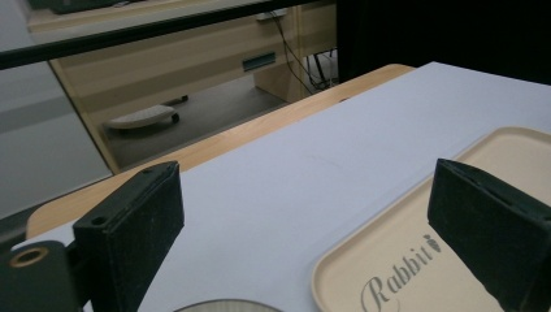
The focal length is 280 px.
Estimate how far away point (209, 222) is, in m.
0.311
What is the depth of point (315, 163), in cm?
38.1
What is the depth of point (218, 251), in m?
0.279
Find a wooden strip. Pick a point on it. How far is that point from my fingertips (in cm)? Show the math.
Where the fingertips would meet: pixel (299, 174), depth ≈ 11.4 cm
Wooden strip: pixel (215, 147), depth ≈ 47.2 cm
Ahead = object depth − fingertip depth = 47.2 − 11.4 = 35.8 cm
Right of the fingertips ≈ -11.1 cm
Down from the fingertips ≈ -2.2 cm
Straight-line distance = √(ahead² + right² + down²) = √(35.8² + (-11.1)² + (-2.2)²) = 37.5 cm
